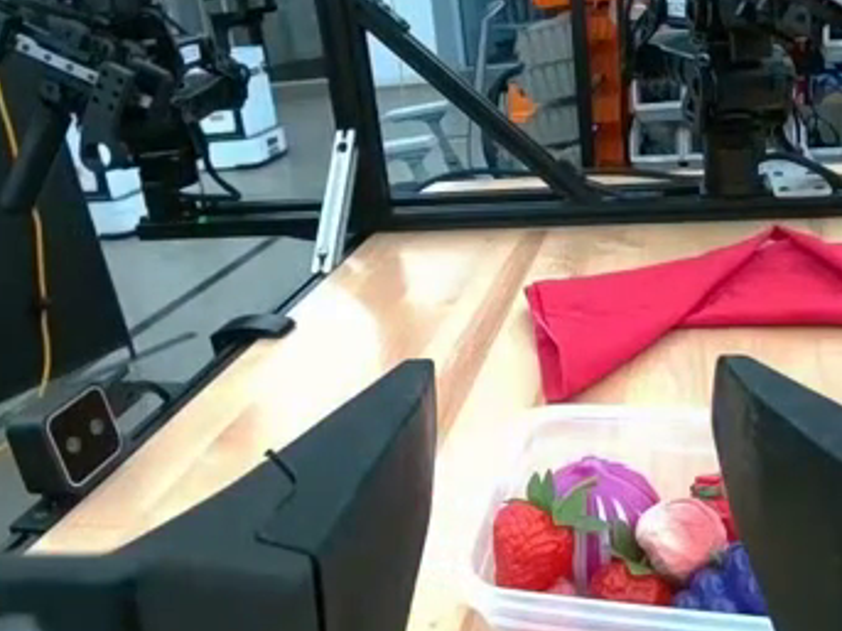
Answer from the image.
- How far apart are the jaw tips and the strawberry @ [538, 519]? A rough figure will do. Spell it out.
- two hundred two millimetres
